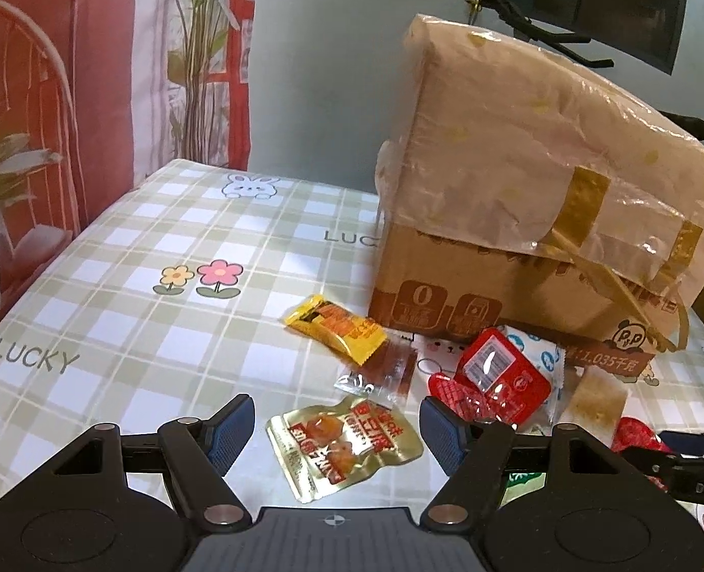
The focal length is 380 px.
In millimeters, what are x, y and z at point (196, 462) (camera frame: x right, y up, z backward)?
(-34, -39, -73)

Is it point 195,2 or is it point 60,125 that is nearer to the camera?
point 60,125

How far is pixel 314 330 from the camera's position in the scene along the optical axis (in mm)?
279

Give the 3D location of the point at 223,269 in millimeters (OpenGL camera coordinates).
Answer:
(-115, 15, -330)

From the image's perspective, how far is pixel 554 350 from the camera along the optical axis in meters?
0.268

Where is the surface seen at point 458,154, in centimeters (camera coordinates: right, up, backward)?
(6.3, 7.8, -21.0)

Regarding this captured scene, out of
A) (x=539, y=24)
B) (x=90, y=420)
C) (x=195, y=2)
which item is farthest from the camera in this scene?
(x=539, y=24)

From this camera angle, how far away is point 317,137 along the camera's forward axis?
1.289 meters

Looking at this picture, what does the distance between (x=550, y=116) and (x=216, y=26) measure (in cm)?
61.0

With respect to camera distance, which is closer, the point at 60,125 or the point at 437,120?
the point at 437,120

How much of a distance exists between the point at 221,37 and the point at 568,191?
0.647 m

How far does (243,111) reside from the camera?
2.405 feet

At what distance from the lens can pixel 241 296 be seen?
1.006 feet

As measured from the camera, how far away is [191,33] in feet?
1.556

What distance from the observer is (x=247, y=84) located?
0.713 meters

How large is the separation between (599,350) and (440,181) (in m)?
0.213

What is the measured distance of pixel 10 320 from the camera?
23.1 centimetres

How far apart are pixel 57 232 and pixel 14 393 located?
234 mm

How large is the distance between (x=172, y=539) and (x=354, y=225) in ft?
1.304

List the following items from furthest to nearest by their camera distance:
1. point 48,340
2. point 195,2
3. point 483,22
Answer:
1. point 483,22
2. point 195,2
3. point 48,340

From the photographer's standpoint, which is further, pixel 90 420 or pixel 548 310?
pixel 548 310

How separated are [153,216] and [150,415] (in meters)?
0.261

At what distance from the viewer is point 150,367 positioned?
234mm
